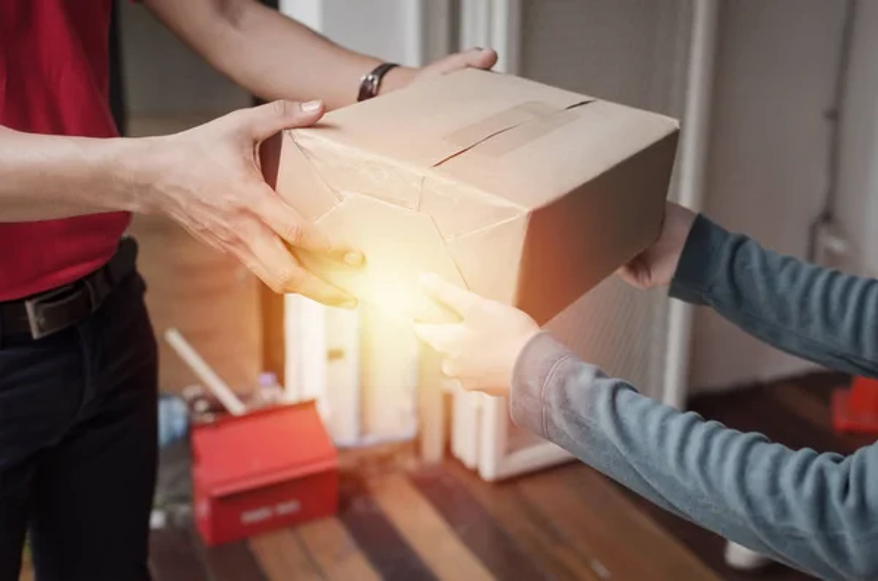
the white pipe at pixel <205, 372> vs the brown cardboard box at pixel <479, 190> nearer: The brown cardboard box
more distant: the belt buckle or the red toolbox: The red toolbox
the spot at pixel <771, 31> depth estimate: 2.7 meters
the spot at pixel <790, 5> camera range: 2.7 meters
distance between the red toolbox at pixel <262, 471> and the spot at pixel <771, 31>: 1.1 meters
